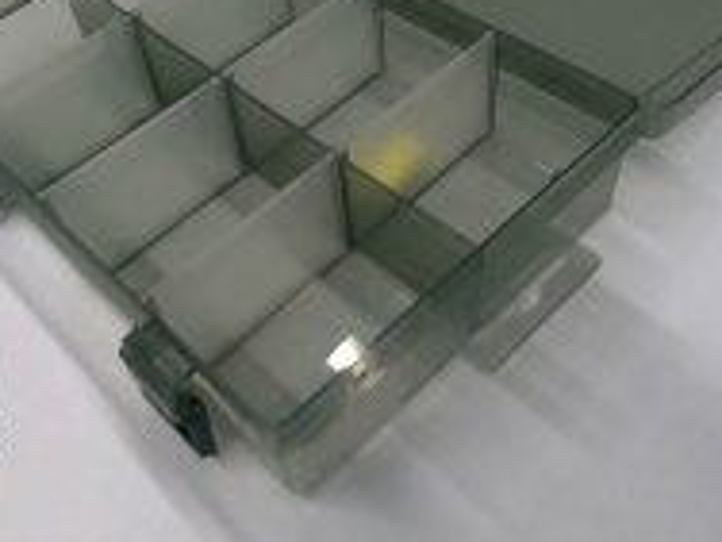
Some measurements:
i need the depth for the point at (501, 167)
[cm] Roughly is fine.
26
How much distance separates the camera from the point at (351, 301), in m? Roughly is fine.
0.24
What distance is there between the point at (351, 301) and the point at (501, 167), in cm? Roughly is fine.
7
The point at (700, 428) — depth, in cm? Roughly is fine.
21
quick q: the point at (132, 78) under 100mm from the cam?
no
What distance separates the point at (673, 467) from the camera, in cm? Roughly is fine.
20
